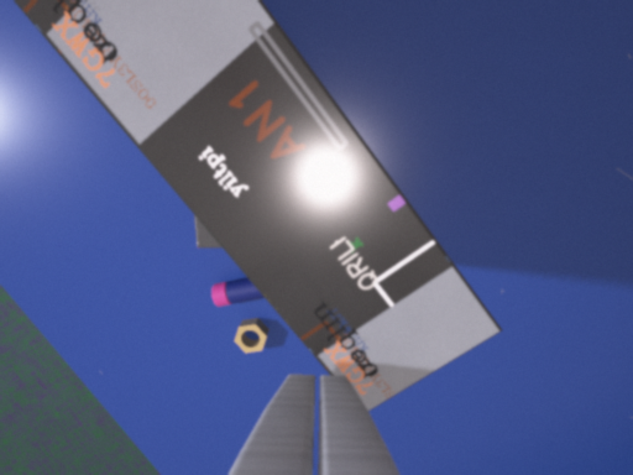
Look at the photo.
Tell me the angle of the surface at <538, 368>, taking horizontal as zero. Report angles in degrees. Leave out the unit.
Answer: 0
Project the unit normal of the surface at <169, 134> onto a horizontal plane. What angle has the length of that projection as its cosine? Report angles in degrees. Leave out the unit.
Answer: 90
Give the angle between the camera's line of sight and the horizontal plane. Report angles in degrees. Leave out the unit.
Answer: 75
